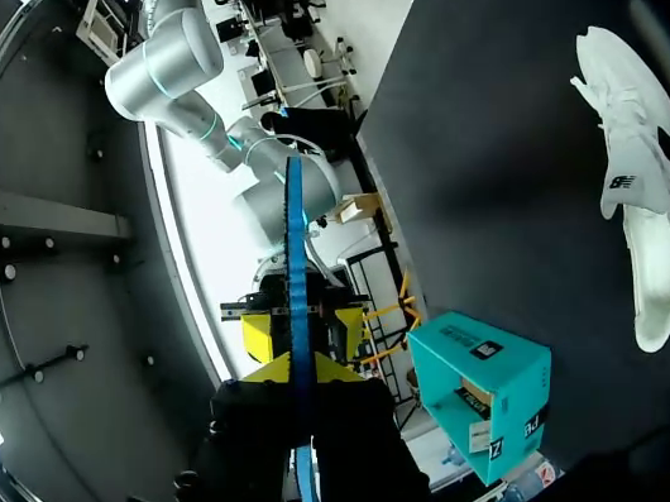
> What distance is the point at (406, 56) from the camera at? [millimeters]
approx. 459 mm
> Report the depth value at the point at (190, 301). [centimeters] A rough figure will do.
approx. 273 cm
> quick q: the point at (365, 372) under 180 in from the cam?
yes
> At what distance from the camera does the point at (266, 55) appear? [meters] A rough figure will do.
approx. 2.64 m
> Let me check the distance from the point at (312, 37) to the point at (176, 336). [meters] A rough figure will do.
approx. 4.35 m
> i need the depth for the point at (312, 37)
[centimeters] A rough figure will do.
approx. 282 cm
